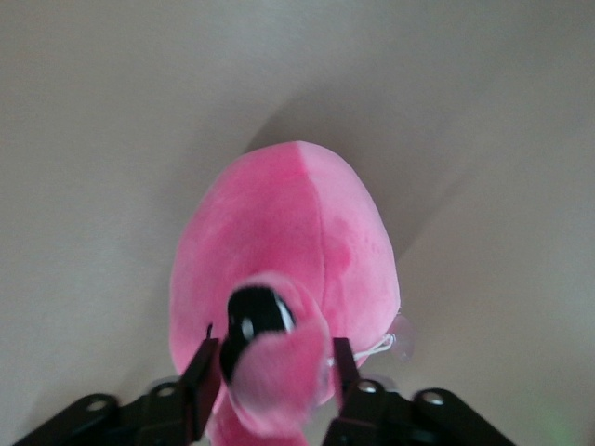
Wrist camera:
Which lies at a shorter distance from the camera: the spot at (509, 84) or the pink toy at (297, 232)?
The pink toy at (297, 232)

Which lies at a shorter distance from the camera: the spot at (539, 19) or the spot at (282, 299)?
The spot at (282, 299)

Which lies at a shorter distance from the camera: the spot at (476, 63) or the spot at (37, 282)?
The spot at (476, 63)

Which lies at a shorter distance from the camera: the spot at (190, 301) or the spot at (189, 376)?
The spot at (189, 376)

